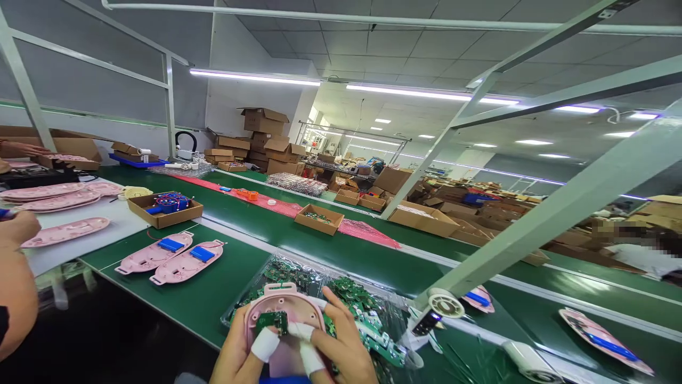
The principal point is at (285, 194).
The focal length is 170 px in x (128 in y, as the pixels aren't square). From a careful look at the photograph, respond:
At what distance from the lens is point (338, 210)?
4.551ft

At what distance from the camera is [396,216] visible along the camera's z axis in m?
1.134

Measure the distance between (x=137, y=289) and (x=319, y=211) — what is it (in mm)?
806

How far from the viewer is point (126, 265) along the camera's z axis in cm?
43.7

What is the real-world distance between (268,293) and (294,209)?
30.51 inches

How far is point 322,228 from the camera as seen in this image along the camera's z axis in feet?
2.622

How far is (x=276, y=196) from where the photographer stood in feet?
4.802

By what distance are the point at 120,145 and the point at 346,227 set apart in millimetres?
1730

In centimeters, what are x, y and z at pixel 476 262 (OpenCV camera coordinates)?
(44.5, 21.2, 39.1)

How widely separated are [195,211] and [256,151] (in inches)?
92.11

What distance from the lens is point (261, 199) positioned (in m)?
1.010

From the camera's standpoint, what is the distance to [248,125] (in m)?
2.794

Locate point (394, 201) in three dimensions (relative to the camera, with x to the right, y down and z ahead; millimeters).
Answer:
(711, 73, 1098)

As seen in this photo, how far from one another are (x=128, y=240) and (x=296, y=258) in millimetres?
556

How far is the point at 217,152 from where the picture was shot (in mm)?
1587

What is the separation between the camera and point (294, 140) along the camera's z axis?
3930mm

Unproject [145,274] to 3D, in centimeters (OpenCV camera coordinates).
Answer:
(-36.1, 27.5, 42.9)
